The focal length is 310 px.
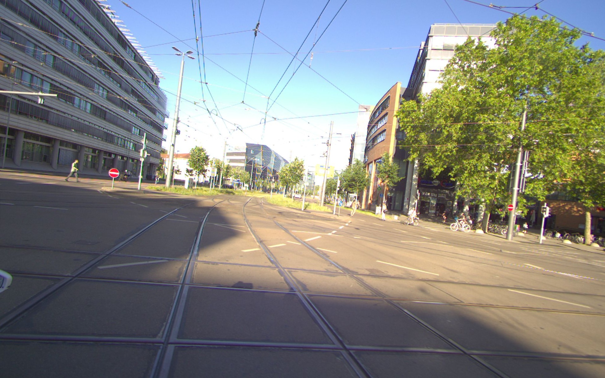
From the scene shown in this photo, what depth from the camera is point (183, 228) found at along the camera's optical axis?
921 cm

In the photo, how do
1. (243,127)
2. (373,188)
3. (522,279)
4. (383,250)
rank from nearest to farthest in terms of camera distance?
1. (522,279)
2. (383,250)
3. (243,127)
4. (373,188)

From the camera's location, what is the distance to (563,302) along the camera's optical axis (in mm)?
6218

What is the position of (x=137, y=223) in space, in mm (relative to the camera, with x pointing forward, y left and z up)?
(8973, 4793, -732)

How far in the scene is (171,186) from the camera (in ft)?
109

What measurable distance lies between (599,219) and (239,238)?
73.3m

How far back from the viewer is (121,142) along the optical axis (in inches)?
2321

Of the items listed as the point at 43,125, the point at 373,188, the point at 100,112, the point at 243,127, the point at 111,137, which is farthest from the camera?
the point at 373,188

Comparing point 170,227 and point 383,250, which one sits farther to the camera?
point 383,250

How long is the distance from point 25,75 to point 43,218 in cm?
3927

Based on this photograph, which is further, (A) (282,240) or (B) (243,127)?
(B) (243,127)

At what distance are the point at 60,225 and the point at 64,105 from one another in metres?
42.1

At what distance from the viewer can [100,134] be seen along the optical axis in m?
50.5

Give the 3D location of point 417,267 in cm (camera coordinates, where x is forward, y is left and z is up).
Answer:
(778, -285, -169)

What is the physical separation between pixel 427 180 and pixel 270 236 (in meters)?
52.3

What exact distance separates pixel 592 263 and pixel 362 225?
11.3m

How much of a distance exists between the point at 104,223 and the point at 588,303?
11.4 m

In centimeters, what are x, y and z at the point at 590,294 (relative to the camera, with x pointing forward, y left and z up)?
(738, -680, -221)

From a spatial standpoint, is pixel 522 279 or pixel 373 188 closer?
pixel 522 279

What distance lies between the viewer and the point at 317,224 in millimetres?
16326

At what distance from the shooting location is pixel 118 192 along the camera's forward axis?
66.7 feet

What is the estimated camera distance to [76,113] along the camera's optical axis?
43310mm

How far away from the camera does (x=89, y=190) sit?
18.7 m
